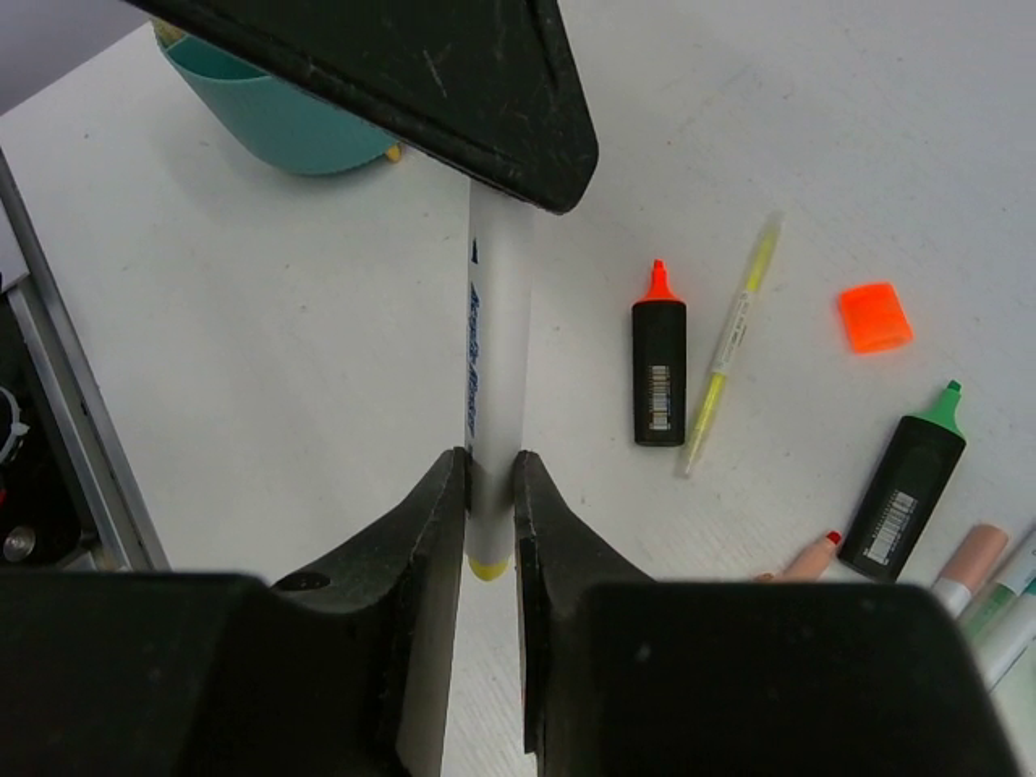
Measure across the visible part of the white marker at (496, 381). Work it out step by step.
Physical size ≈ 1.3 cm
Opposite edges: (467, 380), (525, 382)
Apparent size = √((525 − 467)² + (382 − 380)²) = 58 px
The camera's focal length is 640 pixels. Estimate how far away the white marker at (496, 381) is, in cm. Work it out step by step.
Depth = focal length × physical size / apparent size = 640 × 1.3 / 58 = 14.3 cm
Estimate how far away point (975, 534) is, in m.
0.270
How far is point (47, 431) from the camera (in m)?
0.379
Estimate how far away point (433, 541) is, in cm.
9.3
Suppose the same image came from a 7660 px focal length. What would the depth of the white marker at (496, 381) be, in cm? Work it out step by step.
Depth = focal length × physical size / apparent size = 7660 × 1.3 / 58 = 171.7 cm
